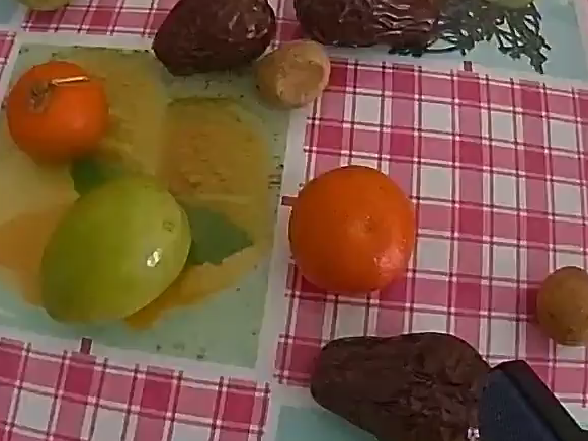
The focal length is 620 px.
**Which side of the wrinkled dark date located at <408, 390>, right or left in the camera view, faces away from the green oval fruit located at <121, 244>?**
Right.

**If the frame were rotated by one half-turn, where would the green oval fruit located at <121, 244> sit relative to the wrinkled dark date located at <408, 390>, right or left?**
Right.

**If this photo were flipped upside down, would the green oval fruit located at <121, 244> appear below the wrinkled dark date located at <408, 390>?**
Yes.

